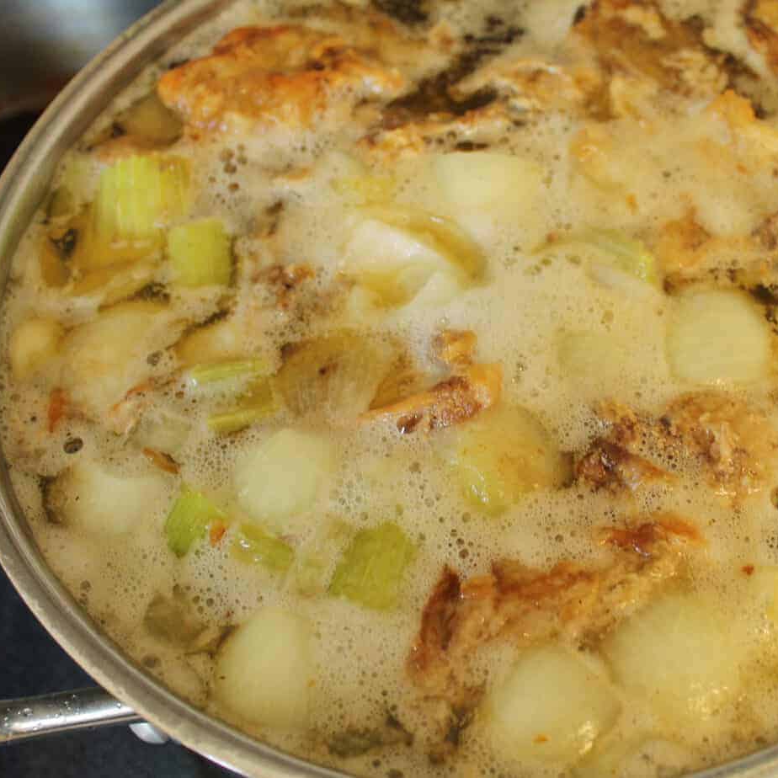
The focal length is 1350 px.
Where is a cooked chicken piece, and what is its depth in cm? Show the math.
Location: (540, 602)
Edges: (407, 660), (700, 536)
Apparent span = √((700 − 407)² + (660 − 536)²) = 318 px
True span ≈ 7.8 cm
Distance = focal length × true span / apparent span = 1350 × 7.8 / 318 = 33.1 cm
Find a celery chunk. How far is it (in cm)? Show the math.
Location: (610, 252)
Edges: (544, 246), (656, 265)
Apparent span = √((656 − 544)² + (265 − 246)²) = 114 px
True span ≈ 3.2 cm
Distance = focal length × true span / apparent span = 1350 × 3.2 / 114 = 37.9 cm
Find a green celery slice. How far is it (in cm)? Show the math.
Location: (141, 196)
Edges: (95, 227), (186, 166)
Apparent span = √((186 − 95)² + (227 − 166)²) = 110 px
True span ≈ 3.2 cm
Distance = focal length × true span / apparent span = 1350 × 3.2 / 110 = 39.3 cm
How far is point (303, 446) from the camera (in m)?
0.352
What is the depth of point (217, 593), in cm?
33.7
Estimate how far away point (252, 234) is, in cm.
38.5
